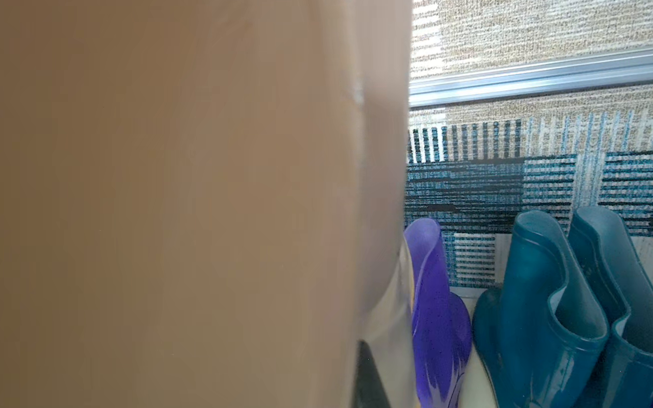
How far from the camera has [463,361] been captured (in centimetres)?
53.0

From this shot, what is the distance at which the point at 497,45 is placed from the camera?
0.431 meters

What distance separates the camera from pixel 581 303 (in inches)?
11.69

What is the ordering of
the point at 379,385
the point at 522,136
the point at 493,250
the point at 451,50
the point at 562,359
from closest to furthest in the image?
1. the point at 379,385
2. the point at 562,359
3. the point at 451,50
4. the point at 522,136
5. the point at 493,250

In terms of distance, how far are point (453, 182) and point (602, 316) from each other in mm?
318

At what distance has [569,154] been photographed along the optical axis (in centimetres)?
48.7

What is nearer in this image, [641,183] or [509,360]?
[509,360]

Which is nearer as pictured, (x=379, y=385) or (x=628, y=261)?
(x=379, y=385)

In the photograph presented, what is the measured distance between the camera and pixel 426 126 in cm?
53.4

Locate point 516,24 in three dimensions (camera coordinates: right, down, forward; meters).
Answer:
(0.245, -0.216, 0.410)

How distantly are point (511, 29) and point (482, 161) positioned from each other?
19.0 centimetres

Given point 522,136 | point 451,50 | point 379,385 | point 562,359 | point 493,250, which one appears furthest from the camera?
point 493,250

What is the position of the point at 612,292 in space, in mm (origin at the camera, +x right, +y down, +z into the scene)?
(250, 71, 295)

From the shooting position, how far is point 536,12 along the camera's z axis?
1.299 feet

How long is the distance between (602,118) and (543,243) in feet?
0.738

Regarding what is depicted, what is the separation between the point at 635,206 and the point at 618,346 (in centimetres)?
34.7

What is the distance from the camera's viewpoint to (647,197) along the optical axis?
0.485 meters

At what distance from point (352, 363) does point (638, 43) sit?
0.528 metres

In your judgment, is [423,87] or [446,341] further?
[423,87]

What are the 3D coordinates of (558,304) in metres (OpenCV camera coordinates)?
(0.210, 0.083, 0.307)

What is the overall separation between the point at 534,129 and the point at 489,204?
5.58 inches

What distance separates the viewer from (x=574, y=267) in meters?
0.320

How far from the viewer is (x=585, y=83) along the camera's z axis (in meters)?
0.399
